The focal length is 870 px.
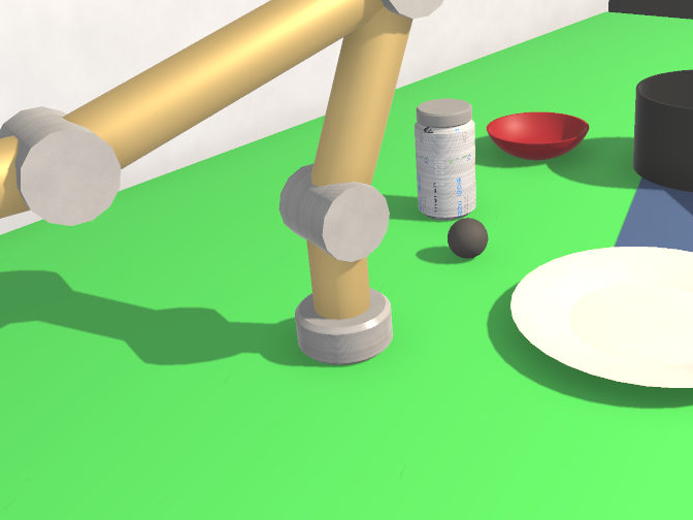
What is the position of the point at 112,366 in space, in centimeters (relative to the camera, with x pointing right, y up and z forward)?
(-19.3, -8.8, 72.7)

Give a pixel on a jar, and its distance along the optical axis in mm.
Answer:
[446,159], 900 mm

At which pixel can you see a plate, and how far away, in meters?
(657, 317), 0.715 meters

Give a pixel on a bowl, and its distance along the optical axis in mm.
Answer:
(537, 133), 1138 mm

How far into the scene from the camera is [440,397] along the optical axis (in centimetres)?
64.9

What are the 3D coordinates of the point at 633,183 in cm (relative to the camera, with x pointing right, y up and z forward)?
(33.2, 8.9, 98.9)

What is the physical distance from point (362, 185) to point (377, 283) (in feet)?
0.634

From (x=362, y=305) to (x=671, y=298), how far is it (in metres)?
0.272

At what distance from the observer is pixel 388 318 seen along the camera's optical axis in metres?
0.705

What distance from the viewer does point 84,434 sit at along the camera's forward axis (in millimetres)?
646

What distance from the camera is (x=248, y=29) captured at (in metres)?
0.579

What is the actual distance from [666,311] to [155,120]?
17.54 inches

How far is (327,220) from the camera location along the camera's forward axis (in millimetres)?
638

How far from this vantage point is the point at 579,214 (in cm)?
92.5

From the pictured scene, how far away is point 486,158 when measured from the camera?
1.099 metres

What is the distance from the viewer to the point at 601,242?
2.816ft

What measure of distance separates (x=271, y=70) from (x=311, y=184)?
10.5 centimetres

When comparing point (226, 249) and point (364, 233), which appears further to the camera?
point (226, 249)
